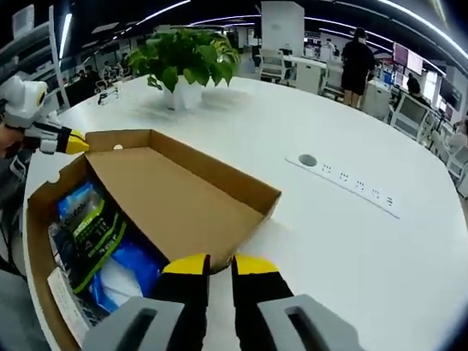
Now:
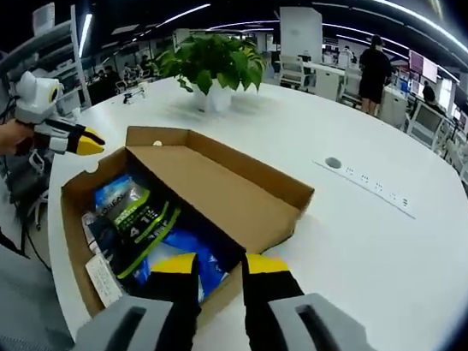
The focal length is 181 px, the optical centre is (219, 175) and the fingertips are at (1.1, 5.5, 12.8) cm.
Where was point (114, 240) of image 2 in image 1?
[71, 253]
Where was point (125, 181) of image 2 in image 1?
[85, 189]
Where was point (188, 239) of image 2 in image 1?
[135, 253]
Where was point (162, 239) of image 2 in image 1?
[111, 254]
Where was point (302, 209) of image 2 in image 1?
[266, 213]
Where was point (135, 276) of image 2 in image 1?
[90, 291]
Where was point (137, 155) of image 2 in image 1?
[92, 164]
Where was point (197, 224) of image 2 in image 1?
[140, 239]
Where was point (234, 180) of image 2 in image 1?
[196, 183]
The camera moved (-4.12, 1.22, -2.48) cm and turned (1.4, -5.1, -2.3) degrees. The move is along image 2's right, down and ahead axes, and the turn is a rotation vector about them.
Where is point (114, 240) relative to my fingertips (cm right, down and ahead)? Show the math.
Same point in image 1: (71, 253)
Lens distortion: too large to triangulate
Depth by eye ≈ 19.8 cm
Right of the camera ≈ -13.9 cm
Down from the camera ≈ 8.5 cm
From the fingertips = (right, down, depth) − fingertips = (-13.9, 8.5, 19.8) − (1.1, 5.5, 12.8) = (-15.0, 3.0, 7.0) cm
Would closing now pinch that exact spot? no
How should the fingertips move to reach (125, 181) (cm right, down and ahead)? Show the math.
Same point in image 1: (85, 189)
Lens distortion: too large to triangulate
Depth by eye ≈ 30.9 cm
Right of the camera ≈ -17.9 cm
Down from the camera ≈ 1.0 cm
From the fingertips = (right, down, depth) − fingertips = (-17.9, 1.0, 30.9) − (1.1, 5.5, 12.8) = (-19.0, -4.5, 18.1) cm
Would closing now pinch that exact spot? no
